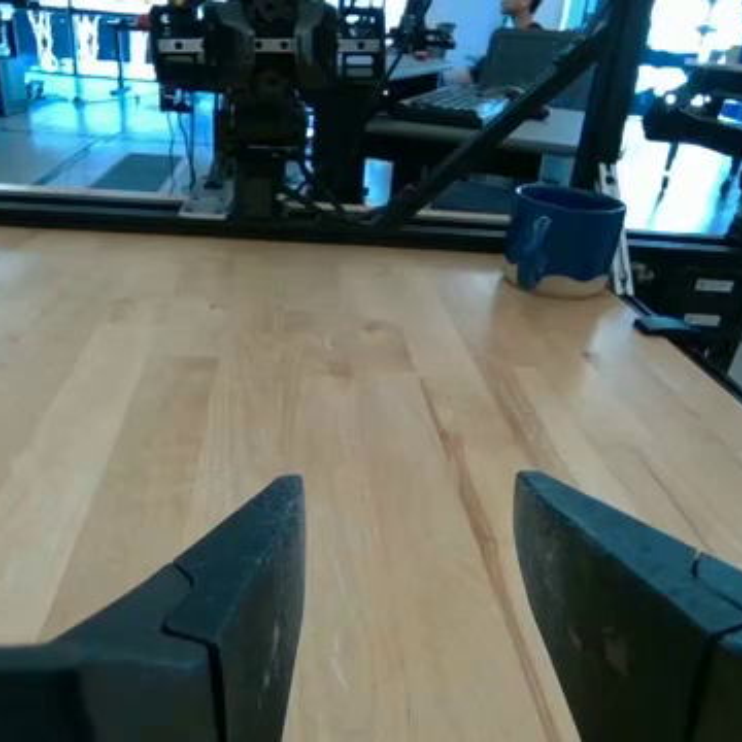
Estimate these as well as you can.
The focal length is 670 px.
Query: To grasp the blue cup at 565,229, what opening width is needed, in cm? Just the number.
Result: 9.9
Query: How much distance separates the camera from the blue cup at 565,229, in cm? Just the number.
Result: 59.8
